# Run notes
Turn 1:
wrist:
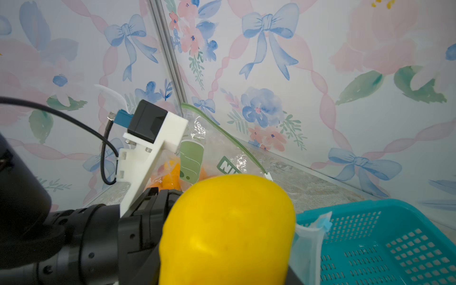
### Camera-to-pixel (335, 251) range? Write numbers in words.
thirty-seven centimetres

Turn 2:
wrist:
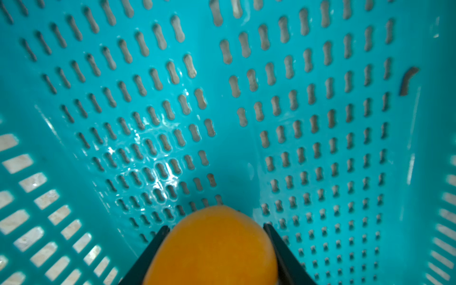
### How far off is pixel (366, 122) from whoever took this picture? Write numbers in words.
nine centimetres

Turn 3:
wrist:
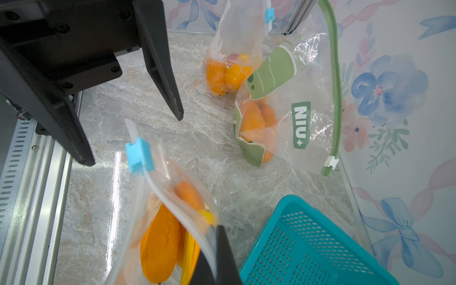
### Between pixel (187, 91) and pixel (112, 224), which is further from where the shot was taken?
pixel (187, 91)

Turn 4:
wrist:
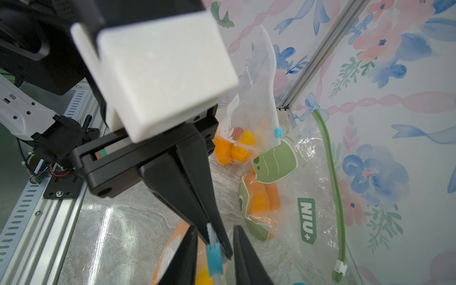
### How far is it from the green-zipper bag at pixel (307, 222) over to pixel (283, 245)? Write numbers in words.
twenty-three centimetres

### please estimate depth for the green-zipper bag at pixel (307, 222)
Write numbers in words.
twenty-seven centimetres

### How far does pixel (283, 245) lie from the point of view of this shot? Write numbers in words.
forty-four centimetres

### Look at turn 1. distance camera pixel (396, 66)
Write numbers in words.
thirty centimetres

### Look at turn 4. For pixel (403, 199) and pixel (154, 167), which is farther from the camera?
pixel (403, 199)

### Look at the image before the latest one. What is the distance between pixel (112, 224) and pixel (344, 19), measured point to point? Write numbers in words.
seventy-nine centimetres

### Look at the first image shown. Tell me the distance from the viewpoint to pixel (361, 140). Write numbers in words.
forty centimetres

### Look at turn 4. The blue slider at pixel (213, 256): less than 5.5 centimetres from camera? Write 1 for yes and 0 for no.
0

